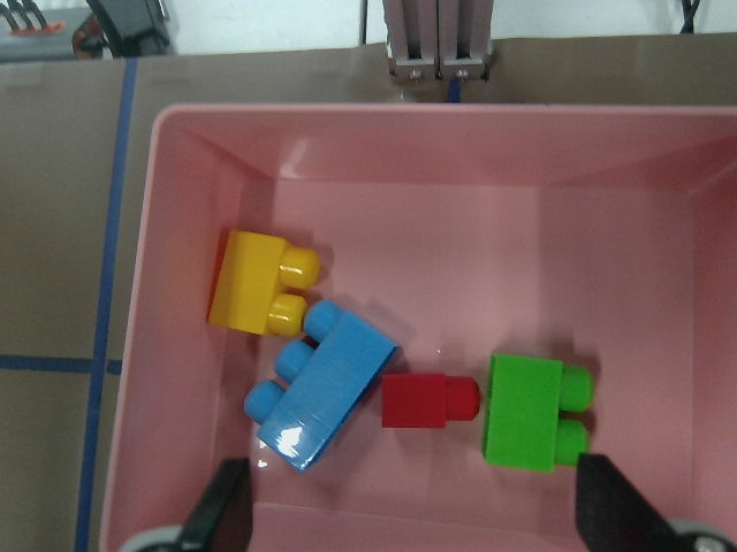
[INFO] point (612,265) depth from viewpoint: 343 millimeters.
[INFO] point (19,167) distance from viewpoint: 418 millimeters.
[INFO] point (415,97)-point (546,464) closer to camera: Point (546,464).
[INFO] estimated depth of point (424,156): 323 millimeters.
[INFO] distance camera to point (167,140): 297 millimeters.
